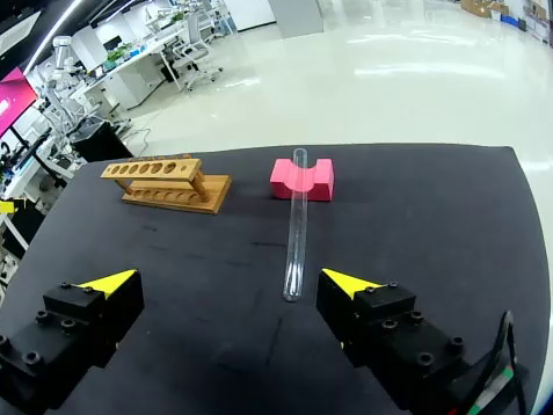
Comparing pixel (266, 179) and the test tube at (297, 232), the more distant object is pixel (266, 179).
Between pixel (183, 80) and pixel (349, 42), the greater distance from the camera belongs to pixel (183, 80).
Pixel (340, 118) sits deeper in the scene than pixel (335, 358), by 1.48 metres.
In this image, the depth of pixel (80, 118) is roughly 2.18 metres.
The vector from pixel (183, 80) to the test tube at (297, 232) has a length of 3.59 metres.
